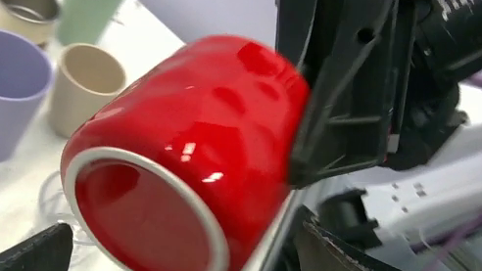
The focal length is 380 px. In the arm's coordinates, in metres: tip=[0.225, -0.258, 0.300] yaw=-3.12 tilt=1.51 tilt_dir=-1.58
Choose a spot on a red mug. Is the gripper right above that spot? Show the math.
Red mug: at (174, 172)
Spot straight below the gripper: (181, 249)
Gap right in the picture ≈ -0.020 m
Gap up in the picture ≈ 0.006 m
Picture right, in the arm's axes = (cos(yaw), sin(yaw)) = (cos(-3.12), sin(-3.12)) = (-1.000, -0.022)
Picture up, in the arm's axes = (-sin(yaw), cos(yaw)) = (0.022, -1.000)
Move = gap right × picture right + gap up × picture up = -0.020 × (-1.000, -0.022) + 0.006 × (0.022, -1.000) = (0.020, -0.006) m
Target = tip + move = (0.225, -0.258) + (0.020, -0.006) = (0.245, -0.264) m
Length of the move = √(0.020² + (-0.006)²) = 0.021 m
Lined up (within 0.02 m)? 0.021 ≥ 0.02, so no
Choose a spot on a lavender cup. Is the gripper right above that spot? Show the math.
Lavender cup: at (1, 74)
Spot straight below the gripper: (181, 249)
Gap right in the picture ≈ -0.118 m
Gap up in the picture ≈ 0.261 m
Picture right, in the arm's axes = (cos(yaw), sin(yaw)) = (cos(-3.12), sin(-3.12)) = (-1.000, -0.022)
Picture up, in the arm's axes = (-sin(yaw), cos(yaw)) = (0.022, -1.000)
Move = gap right × picture right + gap up × picture up = -0.118 × (-1.000, -0.022) + 0.261 × (0.022, -1.000) = (0.124, -0.258) m
Target = tip + move = (0.225, -0.258) + (0.124, -0.258) = (0.349, -0.516) m
Length of the move = √(0.124² + (-0.258)²) = 0.286 m
Lined up (within 0.02 m)? 0.286 ≥ 0.02, so no
